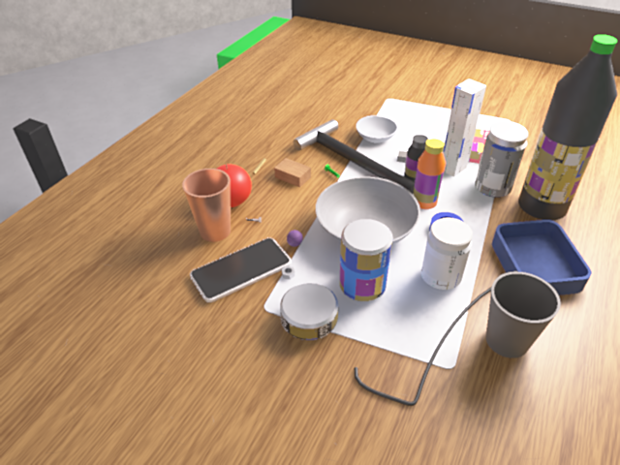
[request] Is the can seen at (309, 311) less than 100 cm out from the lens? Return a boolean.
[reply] true
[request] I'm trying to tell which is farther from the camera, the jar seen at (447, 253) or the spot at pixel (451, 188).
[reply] the spot at pixel (451, 188)
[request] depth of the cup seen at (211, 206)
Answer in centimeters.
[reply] approximately 84.0 cm
